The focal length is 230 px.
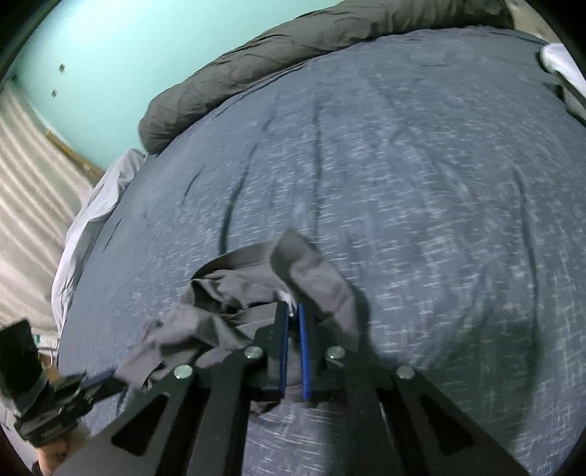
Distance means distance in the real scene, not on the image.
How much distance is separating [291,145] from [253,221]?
12.5 cm

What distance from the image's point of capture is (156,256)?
0.31 metres

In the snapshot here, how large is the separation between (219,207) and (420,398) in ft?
0.92

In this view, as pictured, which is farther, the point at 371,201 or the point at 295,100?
the point at 295,100

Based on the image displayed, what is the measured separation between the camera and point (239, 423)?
0.154ft

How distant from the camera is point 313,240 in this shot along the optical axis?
0.18 meters

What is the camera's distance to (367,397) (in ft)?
0.18

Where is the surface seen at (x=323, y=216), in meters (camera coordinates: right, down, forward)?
(0.025, -0.030, 0.184)

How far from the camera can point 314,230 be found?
18.2 cm

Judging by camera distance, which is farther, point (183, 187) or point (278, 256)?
point (183, 187)

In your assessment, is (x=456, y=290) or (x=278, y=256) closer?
(x=456, y=290)

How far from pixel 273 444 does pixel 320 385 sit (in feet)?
0.28

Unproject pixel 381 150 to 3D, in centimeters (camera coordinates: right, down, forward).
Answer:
(8.6, -9.9, 19.1)

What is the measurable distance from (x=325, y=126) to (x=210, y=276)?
231 millimetres

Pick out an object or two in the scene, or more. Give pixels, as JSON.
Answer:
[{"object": "pale sheet", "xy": [95, 204]}]

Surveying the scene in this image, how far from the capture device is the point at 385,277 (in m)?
0.13

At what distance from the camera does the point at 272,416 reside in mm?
113

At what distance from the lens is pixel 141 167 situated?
3.290 feet
